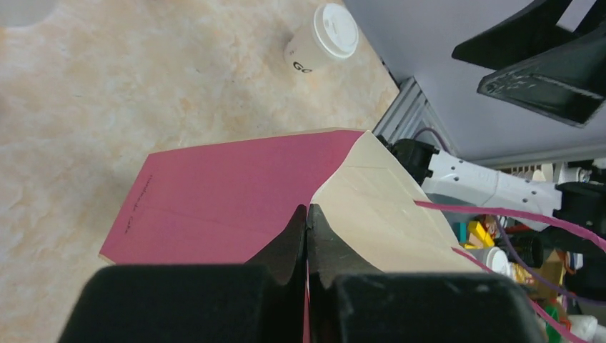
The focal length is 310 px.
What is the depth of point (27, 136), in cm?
34.0
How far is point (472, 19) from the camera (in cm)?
60.4
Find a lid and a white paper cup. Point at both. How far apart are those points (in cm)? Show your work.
Lid: at (335, 26), depth ≈ 47.4 cm
White paper cup: at (322, 43), depth ≈ 46.4 cm
Gap across the image ≈ 3.6 cm
Depth gap = 47.4 - 46.4 = 1.0 cm
Total distance = sqrt(gap across the image^2 + depth gap^2) = sqrt(3.6^2 + 1.0^2) = 3.7 cm
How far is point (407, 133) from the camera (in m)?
0.743
